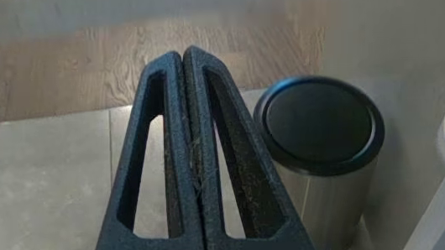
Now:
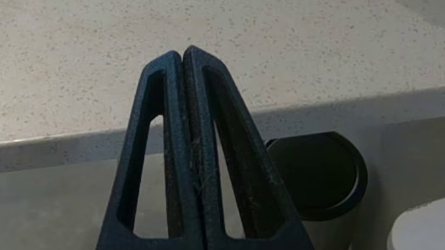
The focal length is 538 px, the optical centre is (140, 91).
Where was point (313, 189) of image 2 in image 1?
[326, 140]
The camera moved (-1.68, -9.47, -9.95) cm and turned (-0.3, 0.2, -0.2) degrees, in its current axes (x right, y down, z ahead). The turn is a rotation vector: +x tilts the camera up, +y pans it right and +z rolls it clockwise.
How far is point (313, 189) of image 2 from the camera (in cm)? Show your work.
Match in image 1: (326, 140)
Lens distortion: small
Corrected for the turn = (326, 140) rotated by (0.3, -0.2, 0.2) degrees = (324, 138)
Shift in y = 138 - 189 = -51 px
Pixels from centre = 138 - 91 = 47 px
Depth = (focal length * move down - pixels from centre * move ahead) / shift = (538 * (-9.47) - 47 * (-9.95)) / (-51) = (-5094.86 - (-467.65)) / (-51) = -4627.21 / (-51) = 90.7 cm
